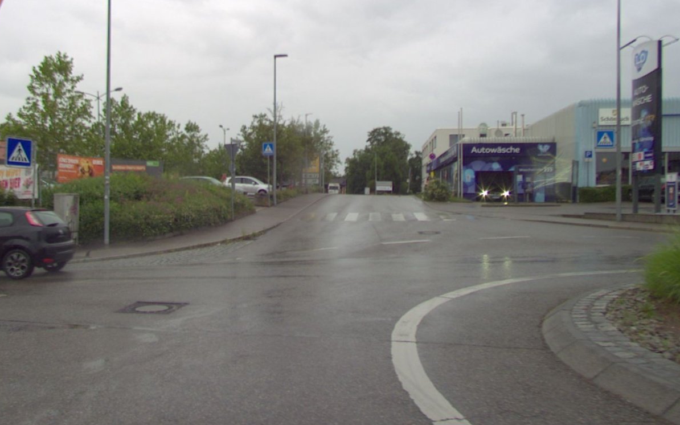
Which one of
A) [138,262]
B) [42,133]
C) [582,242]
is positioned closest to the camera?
[138,262]

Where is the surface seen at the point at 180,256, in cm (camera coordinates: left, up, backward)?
(421, -113, -1468)

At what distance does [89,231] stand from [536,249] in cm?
1062

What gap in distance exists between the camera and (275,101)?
3097 centimetres

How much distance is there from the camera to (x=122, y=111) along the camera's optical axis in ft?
161

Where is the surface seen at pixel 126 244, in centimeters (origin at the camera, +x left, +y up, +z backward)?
(438, -64, -1122)

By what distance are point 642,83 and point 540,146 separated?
19.4m

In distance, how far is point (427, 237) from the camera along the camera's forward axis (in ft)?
60.0

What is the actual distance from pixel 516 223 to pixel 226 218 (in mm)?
10982

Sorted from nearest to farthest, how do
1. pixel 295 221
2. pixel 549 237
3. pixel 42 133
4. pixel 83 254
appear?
pixel 83 254 → pixel 549 237 → pixel 295 221 → pixel 42 133

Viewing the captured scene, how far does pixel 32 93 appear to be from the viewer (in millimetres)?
36816

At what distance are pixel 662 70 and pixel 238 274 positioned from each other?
61.8 feet

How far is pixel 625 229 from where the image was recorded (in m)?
19.9

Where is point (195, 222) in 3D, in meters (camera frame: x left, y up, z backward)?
(4.91, -0.34, -18.86)

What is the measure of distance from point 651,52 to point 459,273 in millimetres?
16518

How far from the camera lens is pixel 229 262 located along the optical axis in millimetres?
13092

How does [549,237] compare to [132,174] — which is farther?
[132,174]

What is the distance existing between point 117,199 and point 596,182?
29942 mm

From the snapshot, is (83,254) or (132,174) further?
(132,174)

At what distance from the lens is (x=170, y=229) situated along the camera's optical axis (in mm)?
17779

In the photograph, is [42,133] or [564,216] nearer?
[564,216]

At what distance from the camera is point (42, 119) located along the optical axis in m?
34.7

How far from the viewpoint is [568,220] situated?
74.6 feet
